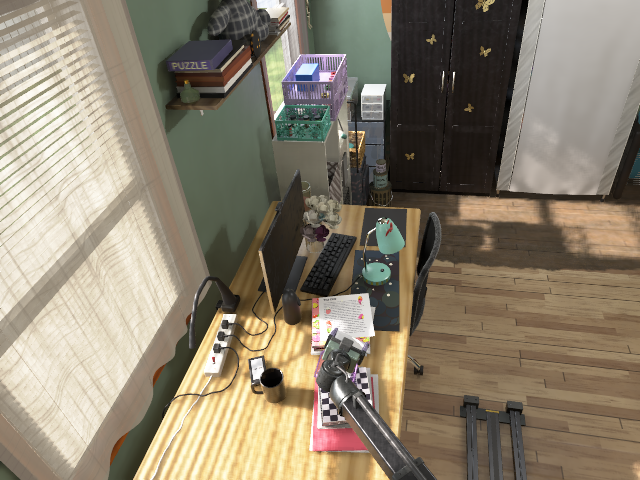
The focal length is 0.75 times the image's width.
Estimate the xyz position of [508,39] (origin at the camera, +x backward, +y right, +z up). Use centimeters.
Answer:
(-301.1, 117.1, 124.5)

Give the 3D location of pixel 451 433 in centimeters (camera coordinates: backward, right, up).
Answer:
(-229.7, 62.3, -91.7)

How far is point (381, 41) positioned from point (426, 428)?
2730 millimetres

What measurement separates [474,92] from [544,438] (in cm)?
216.9

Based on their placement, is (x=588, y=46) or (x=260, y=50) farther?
(x=588, y=46)

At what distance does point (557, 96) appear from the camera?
124.28 inches

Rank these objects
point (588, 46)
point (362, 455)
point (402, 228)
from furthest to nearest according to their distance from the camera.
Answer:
point (588, 46), point (402, 228), point (362, 455)

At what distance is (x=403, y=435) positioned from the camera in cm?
230.9

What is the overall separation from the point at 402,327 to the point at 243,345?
23.83 inches

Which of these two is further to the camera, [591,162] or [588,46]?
[591,162]

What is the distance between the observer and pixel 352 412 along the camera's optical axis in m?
1.175

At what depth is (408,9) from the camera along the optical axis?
3029 millimetres

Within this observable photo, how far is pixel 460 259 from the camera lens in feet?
10.602

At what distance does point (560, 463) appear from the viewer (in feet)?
7.045

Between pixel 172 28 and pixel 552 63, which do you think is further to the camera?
pixel 552 63

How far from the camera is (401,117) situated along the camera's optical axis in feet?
11.441

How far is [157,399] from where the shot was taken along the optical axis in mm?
1840

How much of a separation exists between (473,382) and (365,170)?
1.755 meters

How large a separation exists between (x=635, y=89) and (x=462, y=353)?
2012 millimetres

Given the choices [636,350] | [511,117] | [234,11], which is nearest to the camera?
[234,11]

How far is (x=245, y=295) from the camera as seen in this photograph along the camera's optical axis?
2051mm

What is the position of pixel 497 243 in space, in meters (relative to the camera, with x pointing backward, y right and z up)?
(-3.326, 1.218, -0.024)

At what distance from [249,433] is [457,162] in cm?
269.2
